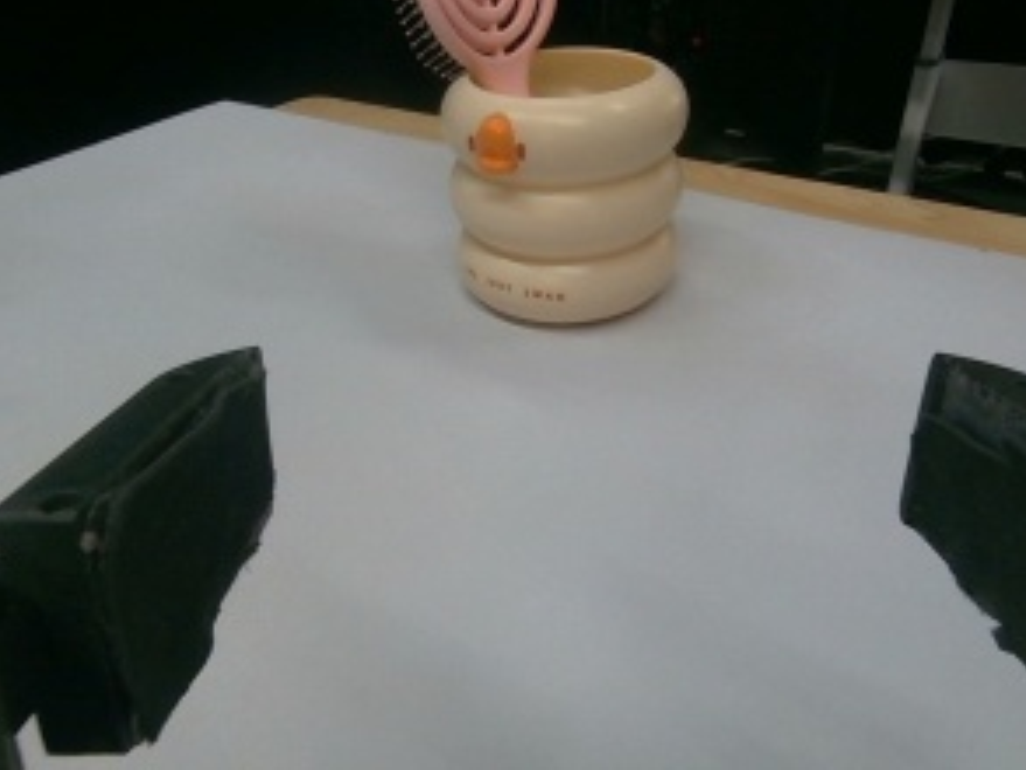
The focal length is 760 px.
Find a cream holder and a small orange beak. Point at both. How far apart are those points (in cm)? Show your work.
Cream holder: at (565, 180), depth: about 29.2 cm
Small orange beak: at (498, 148), depth: about 28.6 cm
Offset across the image: about 2.8 cm
Depth offset = 29.2 - 28.6 = 0.6 cm
Distance = sqrt(offset across the image^2 + depth offset^2) = sqrt(2.8^2 + 0.6^2) = 2.9 cm
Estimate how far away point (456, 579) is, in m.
0.225
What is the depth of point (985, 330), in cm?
31.3
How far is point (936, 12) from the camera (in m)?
1.403
